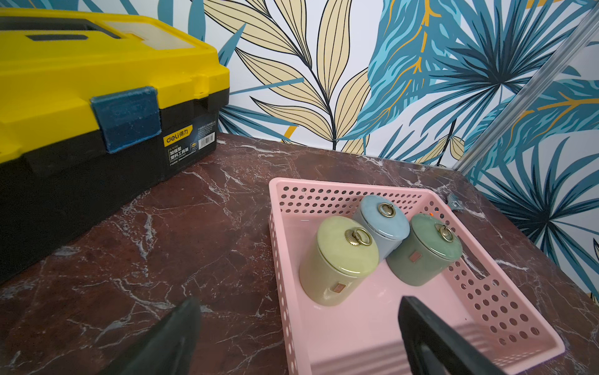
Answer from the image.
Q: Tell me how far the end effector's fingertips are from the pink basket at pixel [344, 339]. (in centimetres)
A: 21.9 cm.
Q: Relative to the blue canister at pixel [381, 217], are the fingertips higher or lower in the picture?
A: Lower.
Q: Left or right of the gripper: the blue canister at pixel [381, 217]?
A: Right.
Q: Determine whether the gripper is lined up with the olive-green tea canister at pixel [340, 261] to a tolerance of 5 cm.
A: No.
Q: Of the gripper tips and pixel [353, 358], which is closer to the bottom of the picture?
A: Pixel [353, 358].
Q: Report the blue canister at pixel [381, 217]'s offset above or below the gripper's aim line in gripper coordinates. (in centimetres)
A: Down by 8.5 cm.
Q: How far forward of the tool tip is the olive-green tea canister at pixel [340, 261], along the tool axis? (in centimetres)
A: 11.1 cm.
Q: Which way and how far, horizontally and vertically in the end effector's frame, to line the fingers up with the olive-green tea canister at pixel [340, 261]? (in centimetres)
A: Right by 4.6 cm / down by 8.7 cm.
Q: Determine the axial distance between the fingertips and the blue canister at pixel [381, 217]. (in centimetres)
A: 18.6 cm.
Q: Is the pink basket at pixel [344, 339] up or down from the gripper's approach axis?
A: Down.
